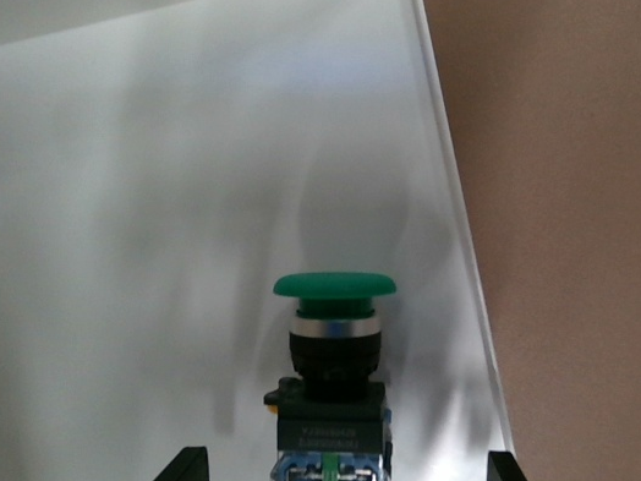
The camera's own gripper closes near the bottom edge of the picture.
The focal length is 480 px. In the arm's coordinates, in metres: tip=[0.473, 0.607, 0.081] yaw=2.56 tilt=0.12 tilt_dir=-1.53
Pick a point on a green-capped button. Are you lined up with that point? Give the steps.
Green-capped button: pixel (333, 398)
Spot straight below the gripper: (352, 461)
Offset right in the picture ~ -0.004 m
Offset up in the picture ~ 0.025 m
Picture right, in the arm's axes = (cos(yaw), sin(yaw)) = (cos(2.56), sin(2.56)) = (-0.836, 0.549)
Picture up, in the arm's axes = (-sin(yaw), cos(yaw)) = (-0.549, -0.836)
Move = offset right * picture right + offset up * picture up = -0.004 * (-0.836, 0.549) + 0.025 * (-0.549, -0.836) = (-0.010, -0.023) m
Target = tip + move = (0.473, 0.607) + (-0.010, -0.023) = (0.463, 0.584) m
Length of the move = sqrt((-0.010)**2 + (-0.023)**2) = 0.025 m
Lined up (within 0.02 m)? 0.025 >= 0.02, so no
